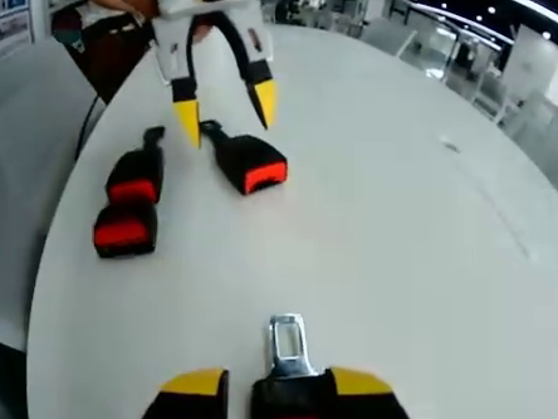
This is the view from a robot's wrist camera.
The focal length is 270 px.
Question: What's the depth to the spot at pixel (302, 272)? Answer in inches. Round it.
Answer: Close to 8 inches.

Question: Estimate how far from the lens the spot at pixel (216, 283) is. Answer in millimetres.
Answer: 183 millimetres.

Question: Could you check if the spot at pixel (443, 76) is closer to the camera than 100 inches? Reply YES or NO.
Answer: NO

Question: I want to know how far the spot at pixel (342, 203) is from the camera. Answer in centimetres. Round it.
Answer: About 26 centimetres.

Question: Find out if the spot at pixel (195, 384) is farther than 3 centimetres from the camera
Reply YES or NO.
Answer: YES

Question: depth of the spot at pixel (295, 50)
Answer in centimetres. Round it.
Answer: About 78 centimetres.

